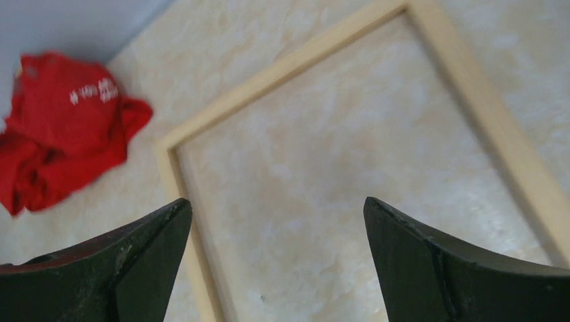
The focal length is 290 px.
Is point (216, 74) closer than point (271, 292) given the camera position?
No

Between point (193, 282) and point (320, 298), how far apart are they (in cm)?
15.3

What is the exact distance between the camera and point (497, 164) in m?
0.234

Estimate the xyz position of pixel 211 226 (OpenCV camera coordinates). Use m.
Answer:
(-0.086, 0.074, 0.337)

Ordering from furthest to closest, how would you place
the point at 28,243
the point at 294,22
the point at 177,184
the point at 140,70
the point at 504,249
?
the point at 28,243, the point at 140,70, the point at 177,184, the point at 294,22, the point at 504,249

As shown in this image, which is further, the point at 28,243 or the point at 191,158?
the point at 28,243

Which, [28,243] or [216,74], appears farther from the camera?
[28,243]

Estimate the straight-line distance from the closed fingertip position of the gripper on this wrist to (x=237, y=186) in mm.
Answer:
187

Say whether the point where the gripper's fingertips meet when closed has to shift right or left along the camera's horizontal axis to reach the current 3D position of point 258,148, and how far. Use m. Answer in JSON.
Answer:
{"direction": "left", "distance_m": 0.026}

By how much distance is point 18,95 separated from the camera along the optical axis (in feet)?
1.245

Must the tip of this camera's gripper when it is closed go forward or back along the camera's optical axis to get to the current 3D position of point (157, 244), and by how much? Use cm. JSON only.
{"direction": "back", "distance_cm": 4.2}

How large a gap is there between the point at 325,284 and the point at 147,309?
0.681 ft

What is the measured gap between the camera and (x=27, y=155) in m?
0.401

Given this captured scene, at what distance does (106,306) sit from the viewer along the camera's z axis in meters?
0.077

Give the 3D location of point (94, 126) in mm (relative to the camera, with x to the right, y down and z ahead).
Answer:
(-241, -46, 364)

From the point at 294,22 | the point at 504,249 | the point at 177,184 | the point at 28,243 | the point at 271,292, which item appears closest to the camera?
the point at 504,249

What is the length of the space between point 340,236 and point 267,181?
0.095 meters

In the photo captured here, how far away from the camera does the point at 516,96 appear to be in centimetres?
23.4

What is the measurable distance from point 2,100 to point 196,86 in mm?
350

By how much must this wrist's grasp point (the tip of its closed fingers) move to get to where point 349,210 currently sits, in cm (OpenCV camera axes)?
(6.5, 2.5, 12.7)

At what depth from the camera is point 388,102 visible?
10.79 inches

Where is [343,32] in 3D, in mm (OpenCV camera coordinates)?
(60, -133, 294)

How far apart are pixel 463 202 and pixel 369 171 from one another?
0.266 feet

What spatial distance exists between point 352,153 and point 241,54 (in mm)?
183

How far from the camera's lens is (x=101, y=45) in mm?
447

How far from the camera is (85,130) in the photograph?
0.361 meters

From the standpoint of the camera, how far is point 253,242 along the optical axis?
12.33 inches
